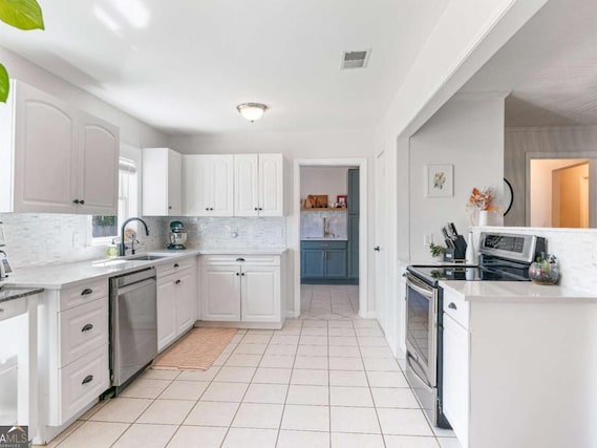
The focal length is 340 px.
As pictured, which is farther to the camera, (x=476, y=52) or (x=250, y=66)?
(x=250, y=66)

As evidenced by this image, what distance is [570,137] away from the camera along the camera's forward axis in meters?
4.08

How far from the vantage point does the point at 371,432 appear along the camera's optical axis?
2043mm

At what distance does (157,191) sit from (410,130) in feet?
9.15

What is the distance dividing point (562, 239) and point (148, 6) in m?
2.60

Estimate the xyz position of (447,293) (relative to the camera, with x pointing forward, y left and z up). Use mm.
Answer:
(1989, -862, -401)

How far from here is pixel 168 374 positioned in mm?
2845

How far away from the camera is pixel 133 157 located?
3.82m

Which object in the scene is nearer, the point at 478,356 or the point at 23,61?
the point at 478,356

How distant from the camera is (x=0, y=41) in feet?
7.25

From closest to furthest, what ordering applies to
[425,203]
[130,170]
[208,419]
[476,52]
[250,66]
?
1. [476,52]
2. [208,419]
3. [250,66]
4. [425,203]
5. [130,170]

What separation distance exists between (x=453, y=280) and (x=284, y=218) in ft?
8.94

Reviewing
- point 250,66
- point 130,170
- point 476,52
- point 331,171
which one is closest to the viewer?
point 476,52

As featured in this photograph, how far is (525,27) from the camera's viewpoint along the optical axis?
2.00 m

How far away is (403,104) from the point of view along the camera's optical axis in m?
2.87

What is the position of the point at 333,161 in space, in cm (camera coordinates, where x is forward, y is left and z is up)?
(445, -45, 82)

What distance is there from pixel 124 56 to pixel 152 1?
0.75m

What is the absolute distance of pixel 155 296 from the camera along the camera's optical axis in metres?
3.02

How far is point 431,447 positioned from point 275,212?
9.39ft

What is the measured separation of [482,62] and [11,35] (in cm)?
278

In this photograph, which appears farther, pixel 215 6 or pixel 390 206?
pixel 390 206

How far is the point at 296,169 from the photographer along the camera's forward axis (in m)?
4.52

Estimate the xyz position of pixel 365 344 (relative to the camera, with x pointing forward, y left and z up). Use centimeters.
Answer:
(350, -69, -123)
